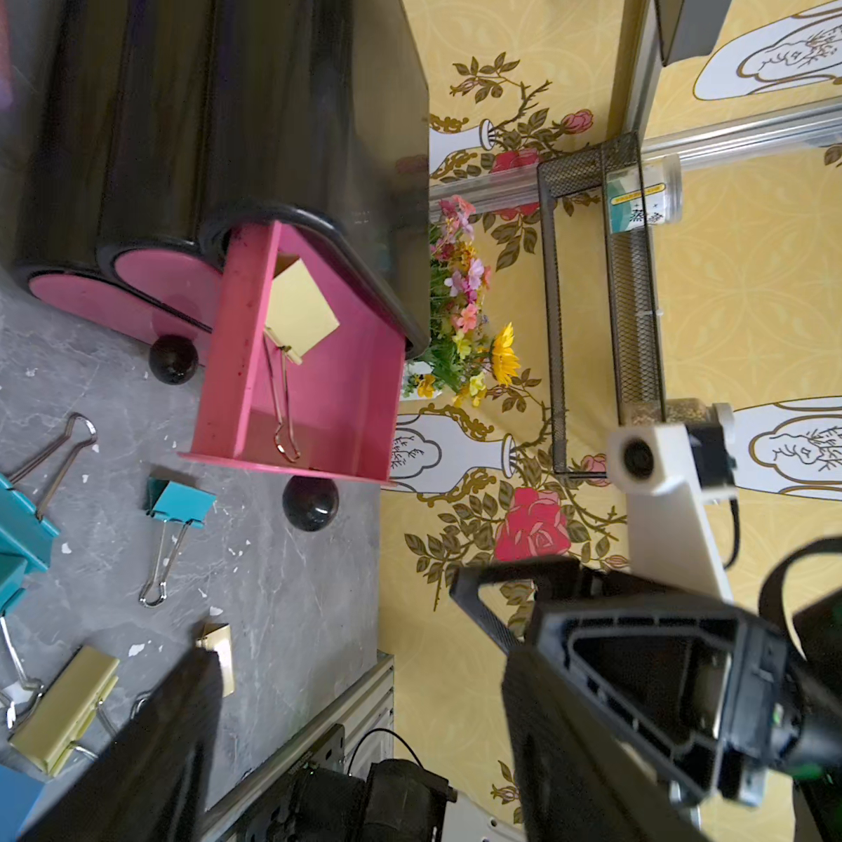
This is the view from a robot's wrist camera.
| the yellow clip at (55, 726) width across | 0.028 meters |
